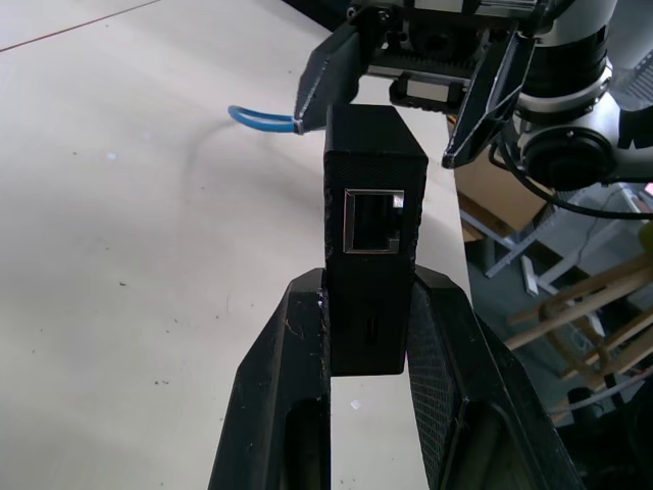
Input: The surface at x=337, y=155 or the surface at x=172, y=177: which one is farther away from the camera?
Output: the surface at x=172, y=177
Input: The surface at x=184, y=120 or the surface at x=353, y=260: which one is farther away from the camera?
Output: the surface at x=184, y=120
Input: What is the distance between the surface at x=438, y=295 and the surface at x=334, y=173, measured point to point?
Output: approx. 0.032 meters
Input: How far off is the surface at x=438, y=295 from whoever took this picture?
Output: approx. 0.079 meters
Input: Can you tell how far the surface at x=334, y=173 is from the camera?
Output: approx. 0.082 meters
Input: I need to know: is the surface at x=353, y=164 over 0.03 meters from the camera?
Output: yes
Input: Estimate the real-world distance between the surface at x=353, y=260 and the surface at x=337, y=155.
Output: approx. 0.022 meters
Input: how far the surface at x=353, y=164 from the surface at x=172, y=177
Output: approx. 0.212 meters
